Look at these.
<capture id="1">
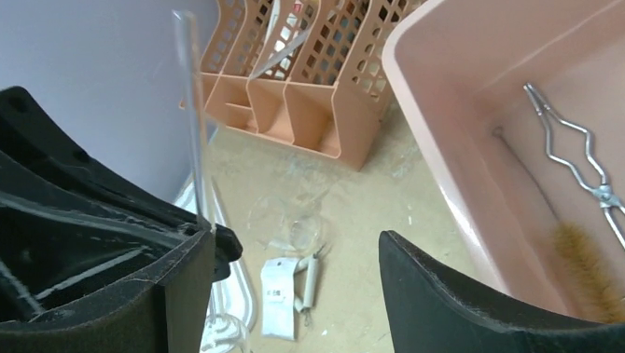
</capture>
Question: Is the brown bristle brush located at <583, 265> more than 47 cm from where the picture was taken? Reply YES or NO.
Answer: NO

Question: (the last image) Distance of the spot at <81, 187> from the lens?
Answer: ~16.2 cm

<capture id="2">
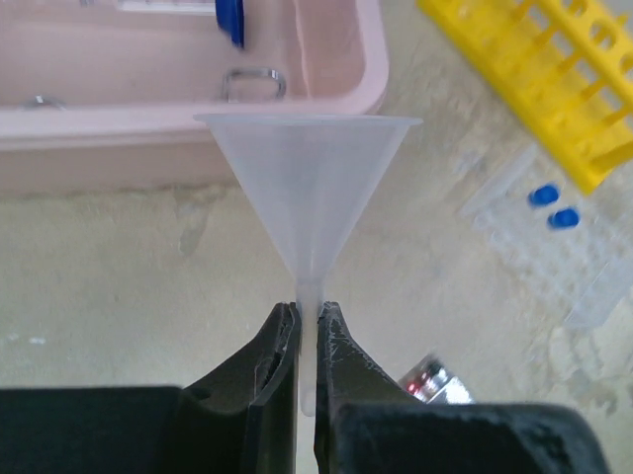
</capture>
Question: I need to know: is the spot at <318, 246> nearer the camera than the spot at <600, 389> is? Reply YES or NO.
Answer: YES

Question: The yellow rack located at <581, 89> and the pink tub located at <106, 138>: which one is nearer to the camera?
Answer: the pink tub

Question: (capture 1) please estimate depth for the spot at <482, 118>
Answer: ~38.6 cm

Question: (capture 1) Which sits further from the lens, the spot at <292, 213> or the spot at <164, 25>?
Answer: the spot at <164, 25>

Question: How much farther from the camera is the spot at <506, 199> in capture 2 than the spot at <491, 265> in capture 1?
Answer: 14.5 cm

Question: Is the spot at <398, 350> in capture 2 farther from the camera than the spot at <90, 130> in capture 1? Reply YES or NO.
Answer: NO

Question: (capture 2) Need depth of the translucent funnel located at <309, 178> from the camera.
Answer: ~11.4 cm

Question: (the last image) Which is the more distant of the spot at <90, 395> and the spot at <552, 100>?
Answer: the spot at <552, 100>

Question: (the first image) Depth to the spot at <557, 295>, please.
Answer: ~30.4 cm

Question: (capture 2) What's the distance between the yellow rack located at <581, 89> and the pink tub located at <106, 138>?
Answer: ~39.6 cm

